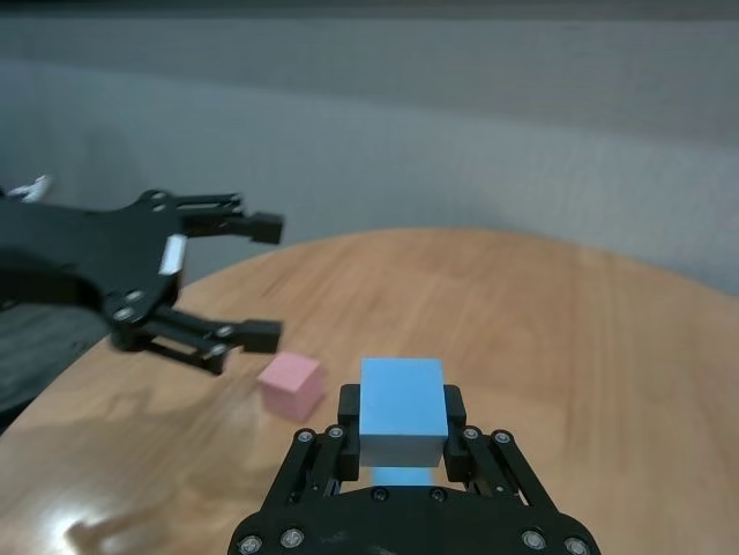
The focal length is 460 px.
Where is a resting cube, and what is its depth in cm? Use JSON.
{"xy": [291, 382], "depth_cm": 29.0}
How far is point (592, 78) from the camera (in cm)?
40.9
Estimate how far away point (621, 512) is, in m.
0.24
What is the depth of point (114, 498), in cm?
25.9
